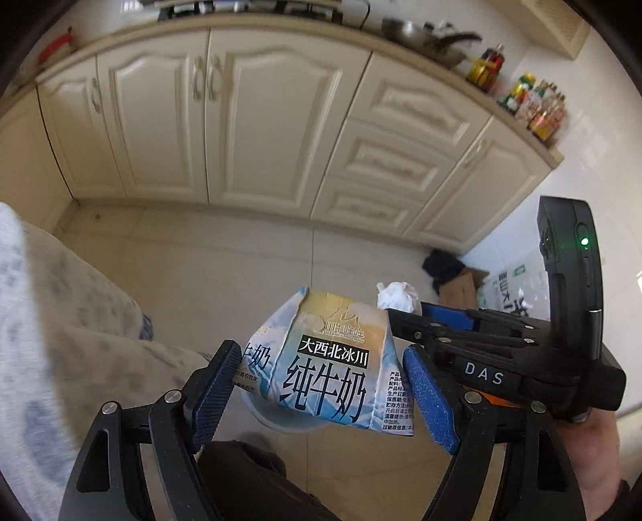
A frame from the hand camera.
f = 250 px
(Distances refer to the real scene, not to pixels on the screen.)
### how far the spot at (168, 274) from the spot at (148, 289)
About 0.091 m, straight-line.

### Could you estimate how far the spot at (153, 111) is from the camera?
Maybe 0.495 m.

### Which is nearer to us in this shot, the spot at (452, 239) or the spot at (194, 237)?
It looks like the spot at (194, 237) is nearer.

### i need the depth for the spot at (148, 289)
Close to 0.727 m.

